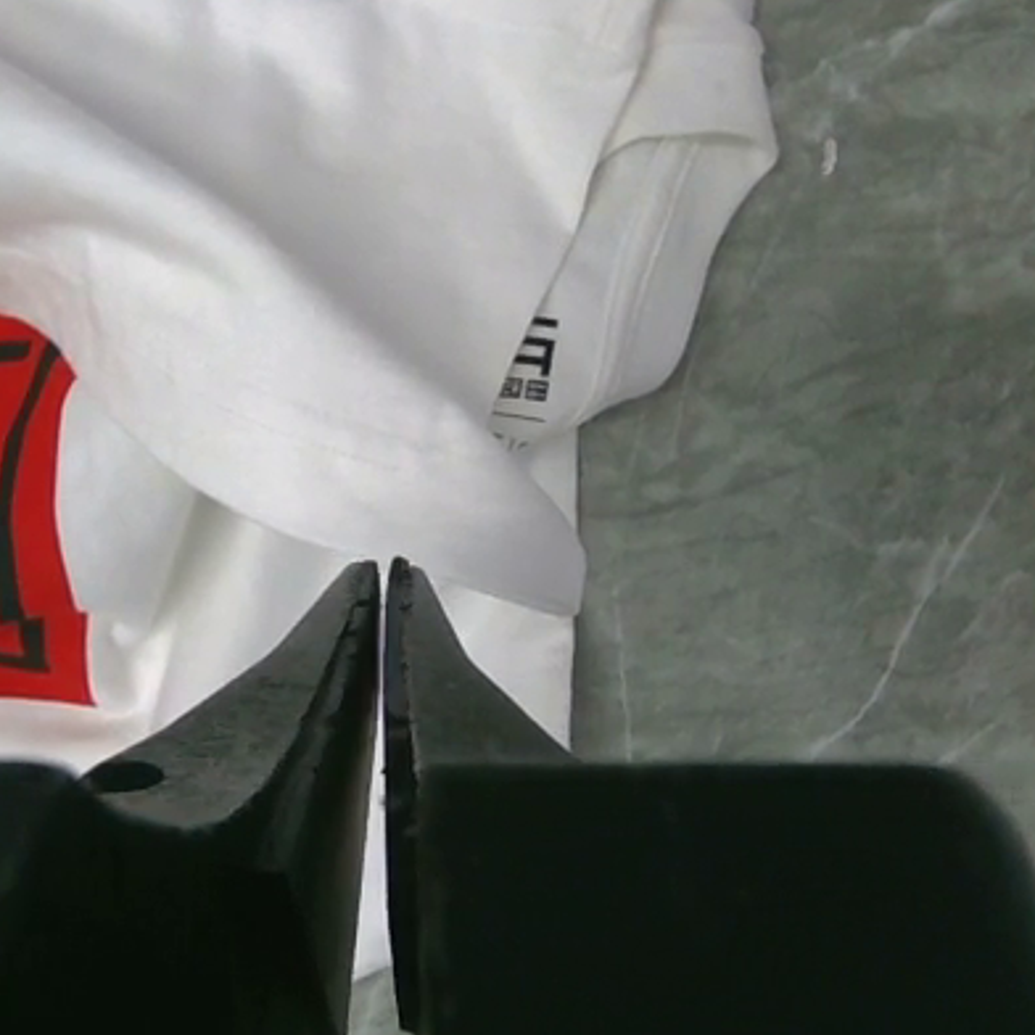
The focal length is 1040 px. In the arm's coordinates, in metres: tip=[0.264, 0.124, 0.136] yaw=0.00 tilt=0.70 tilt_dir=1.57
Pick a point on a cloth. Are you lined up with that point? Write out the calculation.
Cloth: at (254, 112)
Spot straight below the gripper: (398, 487)
Offset right in the image ≈ -0.037 m
Offset up in the image ≈ 0.085 m
Image right, in the arm's axes = (cos(yaw), sin(yaw)) = (cos(0.00), sin(0.00)) = (1.000, 0.000)
Image up, in the arm's axes = (-sin(yaw), cos(yaw)) = (0.000, 1.000)
Move = offset right · image right + offset up · image up = -0.037 · (1.000, 0.000) + 0.085 · (0.000, 1.000) = (-0.037, 0.085) m
Goal = tip + move = (0.264, 0.124) + (-0.037, 0.085) = (0.227, 0.209) m
Length of the move = √((-0.037)² + 0.085²) = 0.093 m
Lined up (within 0.02 m)? 0.093 ≥ 0.02, so no
